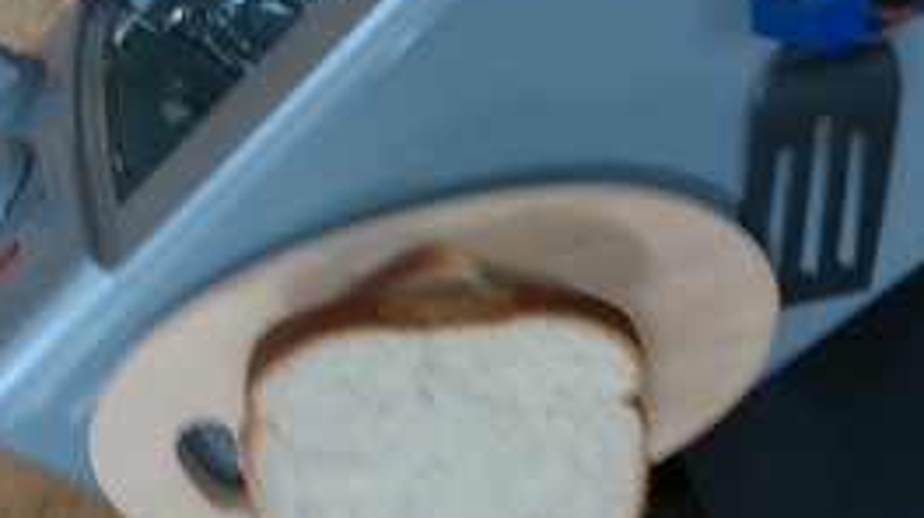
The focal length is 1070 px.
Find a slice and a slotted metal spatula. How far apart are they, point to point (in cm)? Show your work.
Slice: pixel (446, 435), depth ≈ 27.0 cm
Slotted metal spatula: pixel (824, 106), depth ≈ 29.3 cm
Gap in the image plane ≈ 13.4 cm
Depth gap = 29.3 − 27.0 = 2.3 cm
Straight-line distance = √(gap in the image plane² + depth gap²) = √(13.4² + 2.3²) = 13.6 cm
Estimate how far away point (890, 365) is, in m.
0.50
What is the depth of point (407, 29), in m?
0.27
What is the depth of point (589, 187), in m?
0.28
